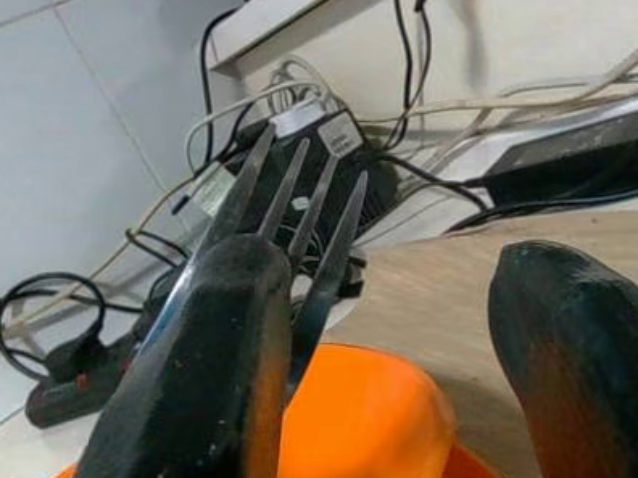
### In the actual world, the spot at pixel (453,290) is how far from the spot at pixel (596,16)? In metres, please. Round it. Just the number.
0.21

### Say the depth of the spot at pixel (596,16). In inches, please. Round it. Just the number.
16

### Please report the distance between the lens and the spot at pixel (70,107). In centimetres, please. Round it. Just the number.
70

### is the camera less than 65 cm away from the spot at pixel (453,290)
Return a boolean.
True

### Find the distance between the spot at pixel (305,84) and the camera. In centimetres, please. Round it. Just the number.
66

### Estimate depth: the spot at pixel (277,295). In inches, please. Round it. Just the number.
3

